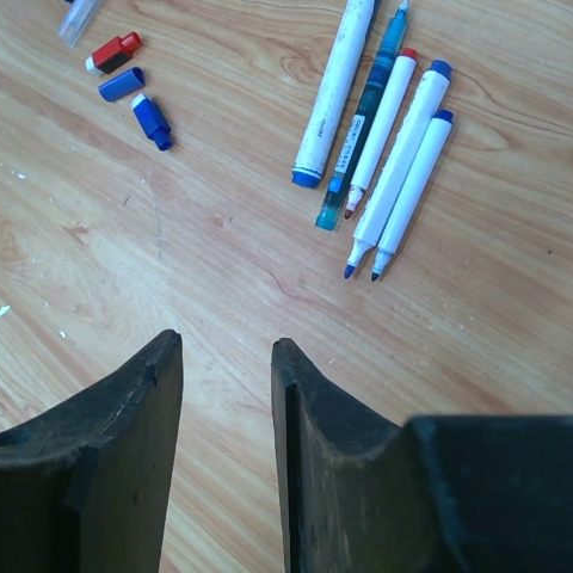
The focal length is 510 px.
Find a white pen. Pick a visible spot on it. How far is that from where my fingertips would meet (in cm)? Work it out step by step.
Where the fingertips would meet: at (225, 345), depth ≈ 14.9 cm
White pen: at (438, 130), depth ≈ 23.9 cm
Ahead = object depth − fingertip depth = 23.9 − 14.9 = 9.0 cm
Right of the fingertips ≈ 9.6 cm
Down from the fingertips ≈ -9.0 cm
Total distance = √(ahead² + right² + down²) = √(9.0² + 9.6² + (-9.0)²) = 15.9 cm
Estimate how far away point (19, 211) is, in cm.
38.0
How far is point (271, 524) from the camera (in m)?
0.276
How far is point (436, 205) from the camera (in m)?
0.247
